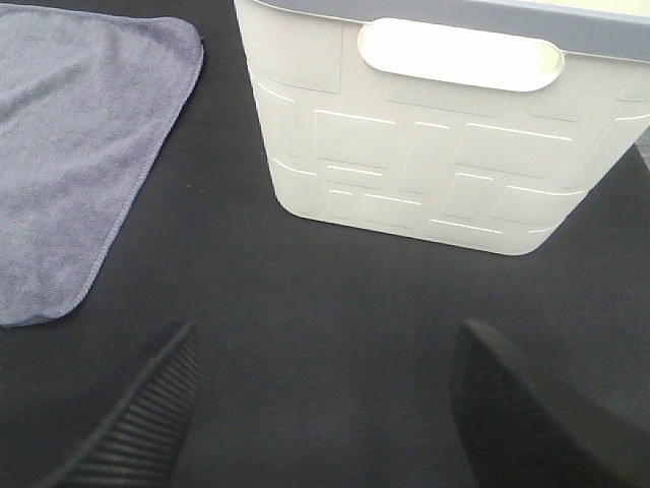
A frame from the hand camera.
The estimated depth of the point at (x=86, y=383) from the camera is 32.7 centimeters.
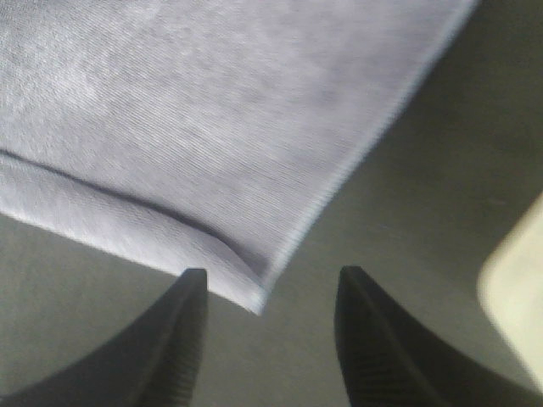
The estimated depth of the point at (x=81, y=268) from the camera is 26.7 centimeters.
